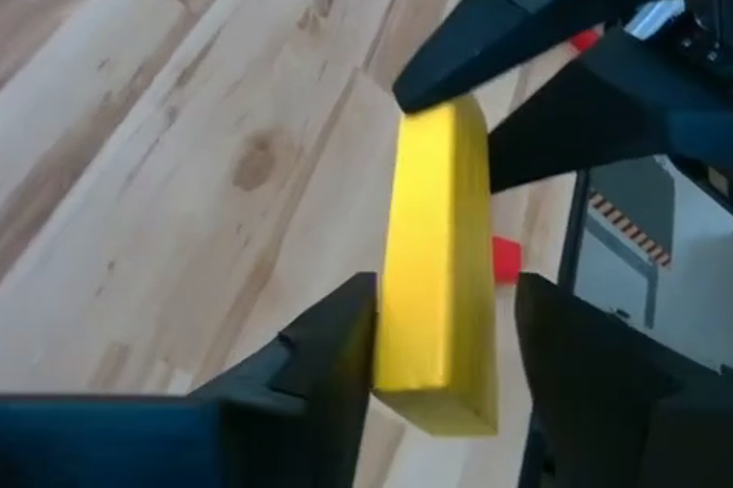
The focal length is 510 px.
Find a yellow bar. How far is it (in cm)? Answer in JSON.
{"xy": [433, 353], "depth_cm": 8.5}
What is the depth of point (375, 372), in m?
0.09
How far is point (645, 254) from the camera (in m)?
2.24
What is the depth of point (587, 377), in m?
0.08
